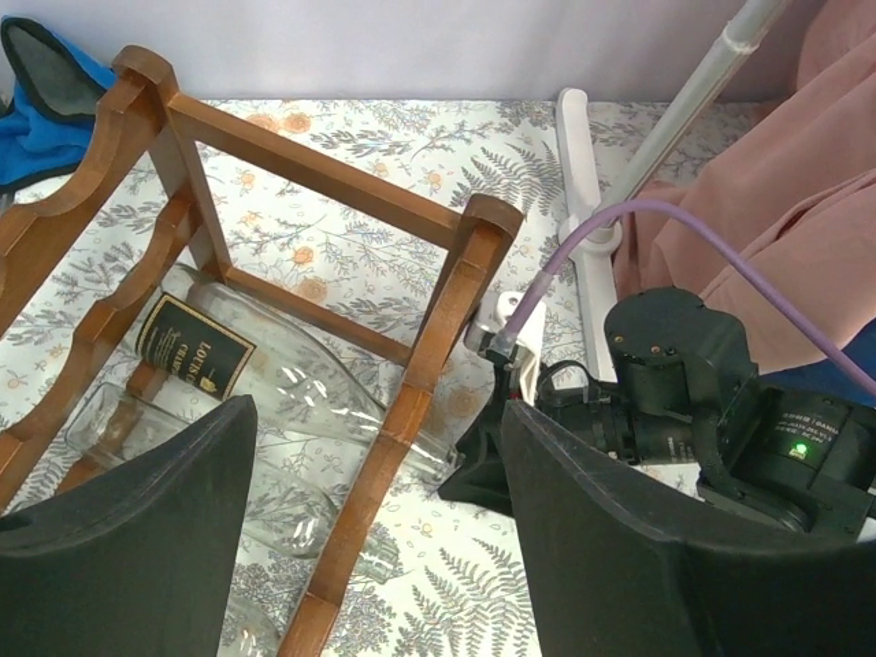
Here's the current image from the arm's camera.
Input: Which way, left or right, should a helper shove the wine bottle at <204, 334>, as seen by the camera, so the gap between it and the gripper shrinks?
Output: right
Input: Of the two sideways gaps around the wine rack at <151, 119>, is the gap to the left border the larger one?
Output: no
